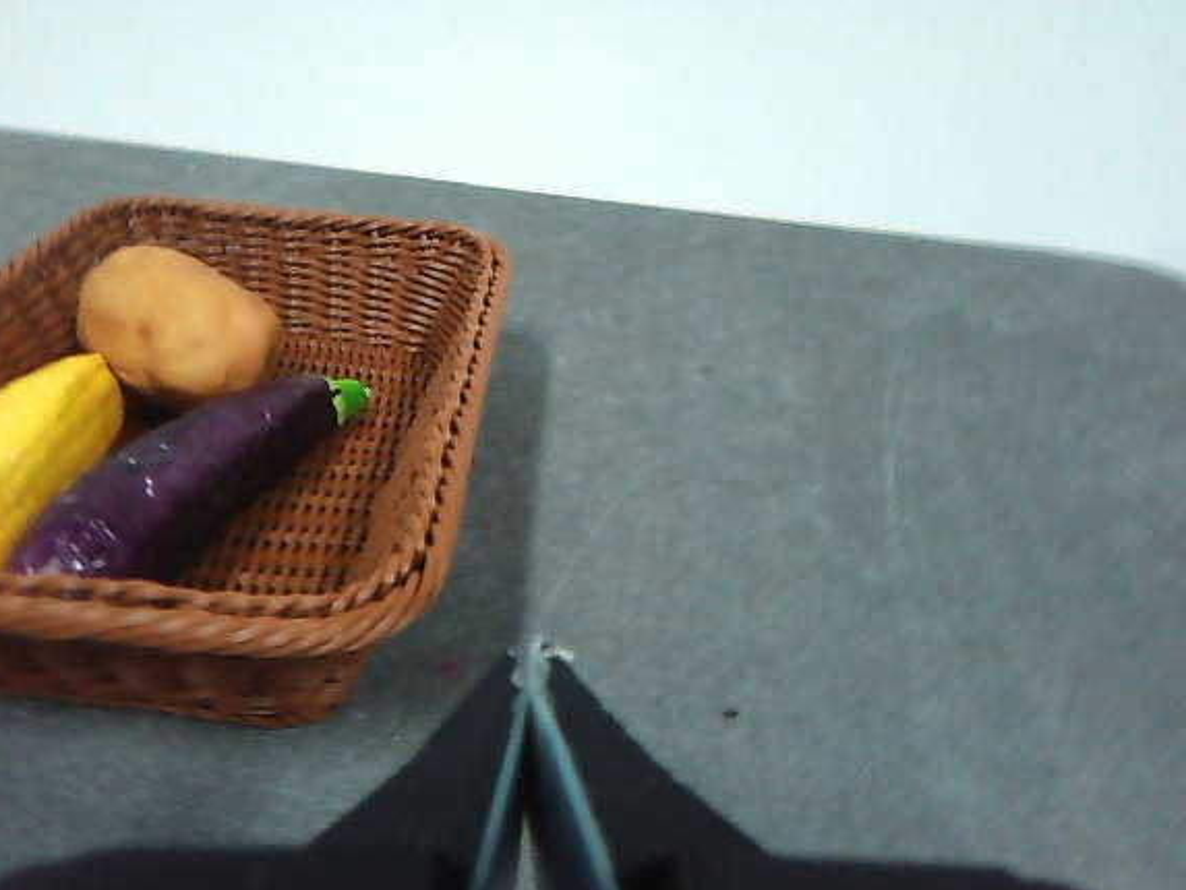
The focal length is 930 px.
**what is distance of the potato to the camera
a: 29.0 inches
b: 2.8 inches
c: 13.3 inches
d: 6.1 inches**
c

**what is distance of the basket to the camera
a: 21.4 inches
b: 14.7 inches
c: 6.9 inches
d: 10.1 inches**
d

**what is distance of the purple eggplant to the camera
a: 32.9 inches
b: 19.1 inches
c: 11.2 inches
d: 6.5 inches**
c

